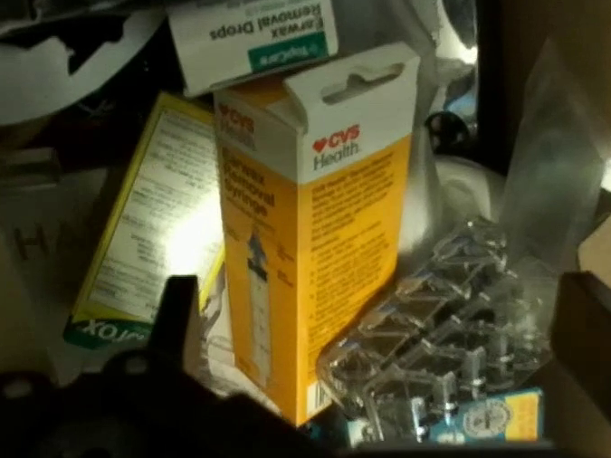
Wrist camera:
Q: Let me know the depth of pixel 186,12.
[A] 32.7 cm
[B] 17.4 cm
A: [B] 17.4 cm
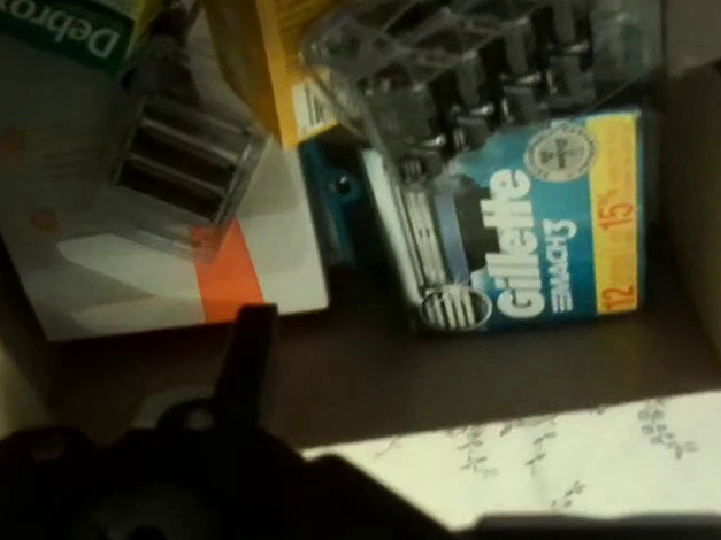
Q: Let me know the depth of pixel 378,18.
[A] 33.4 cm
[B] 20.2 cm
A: [B] 20.2 cm
